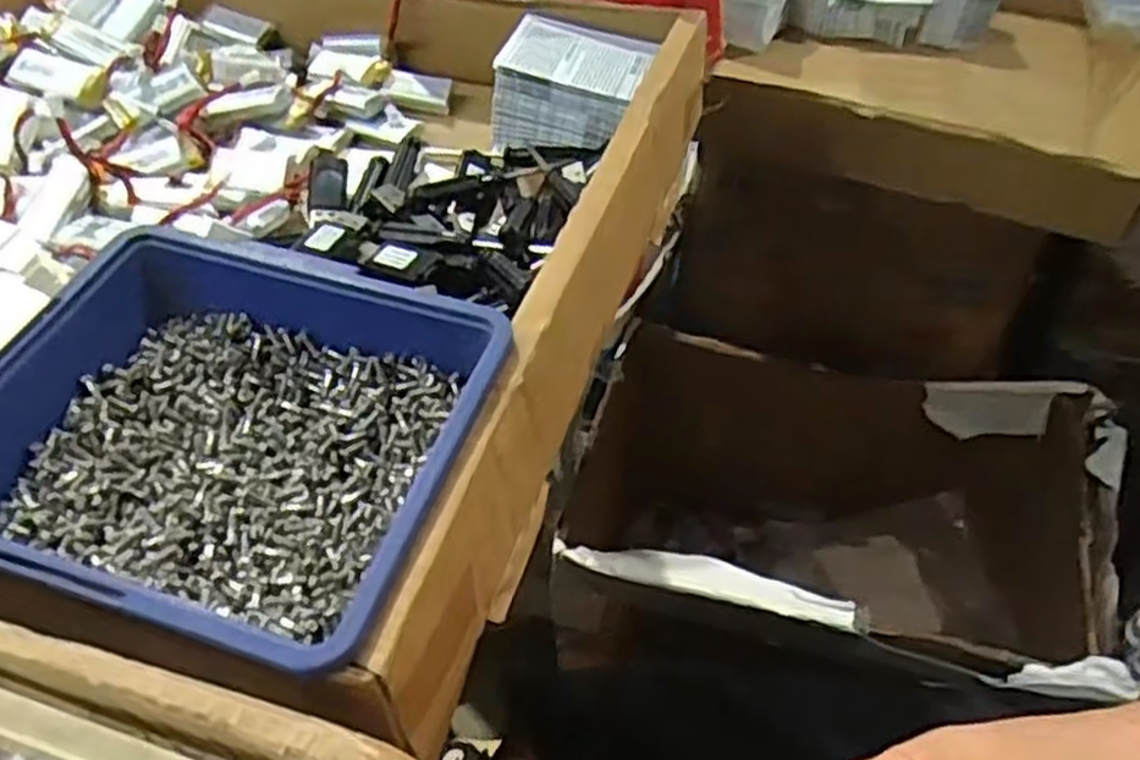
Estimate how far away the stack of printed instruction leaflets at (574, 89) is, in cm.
43.3
